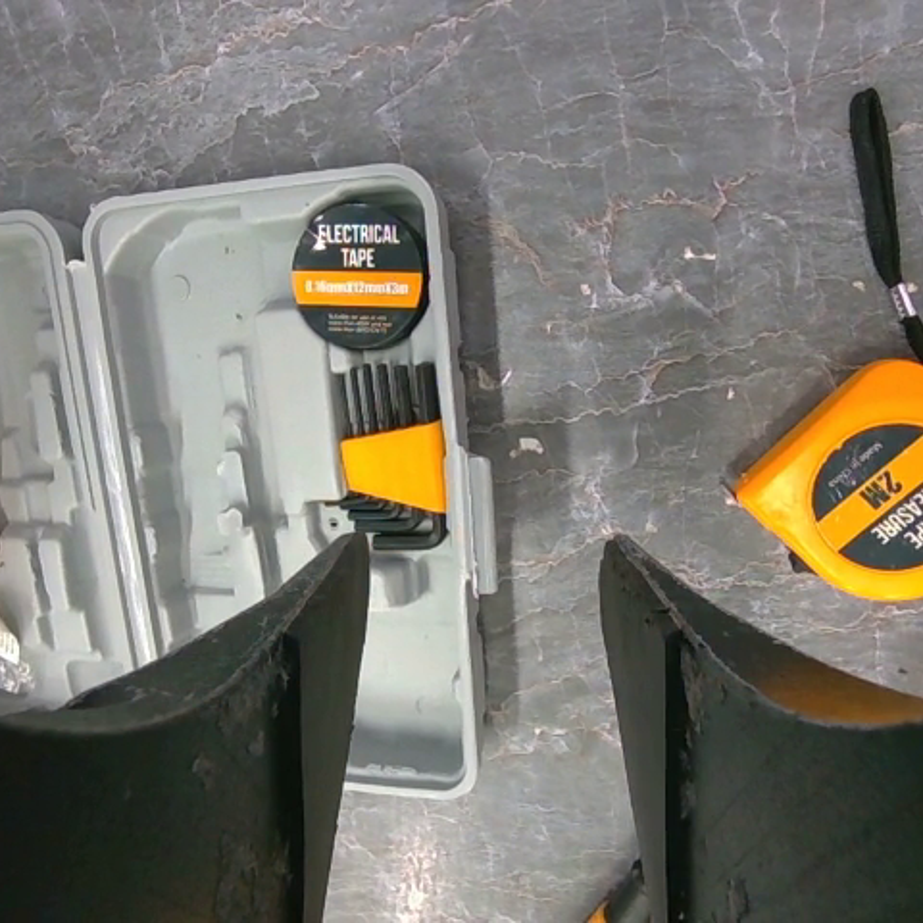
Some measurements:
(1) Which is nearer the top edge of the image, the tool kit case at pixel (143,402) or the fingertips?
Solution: the tool kit case at pixel (143,402)
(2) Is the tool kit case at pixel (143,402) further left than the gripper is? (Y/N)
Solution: Y
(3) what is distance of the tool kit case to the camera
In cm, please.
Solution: 26.2 cm
